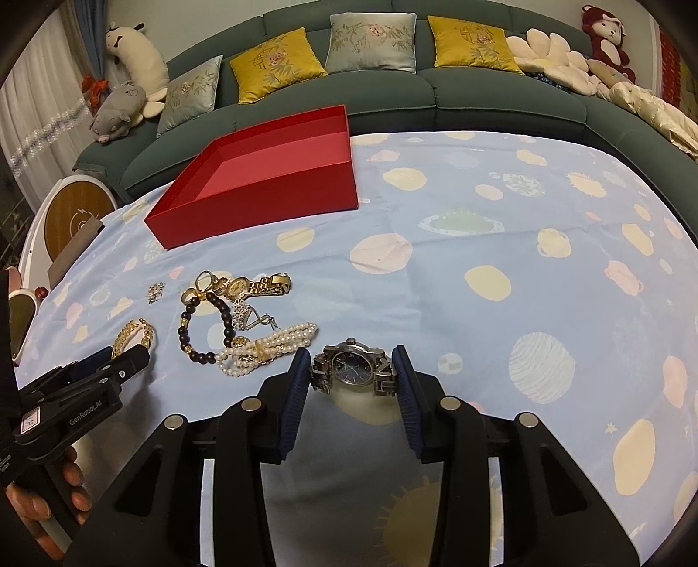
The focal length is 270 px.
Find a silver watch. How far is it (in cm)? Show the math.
Pixel: (350, 363)
Endpoints: (353, 386), (355, 339)
Size in pixels = sqrt((355 - 353)^2 + (386 - 339)^2) = 47 px
Physical size: about 2.1 cm
Depth = focal length * physical size / size in pixels = 270 * 2.1 / 47 = 12.1 cm
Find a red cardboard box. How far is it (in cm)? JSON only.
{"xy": [209, 203], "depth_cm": 22.6}
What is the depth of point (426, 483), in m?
0.10
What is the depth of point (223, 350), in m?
0.17
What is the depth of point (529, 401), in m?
0.11
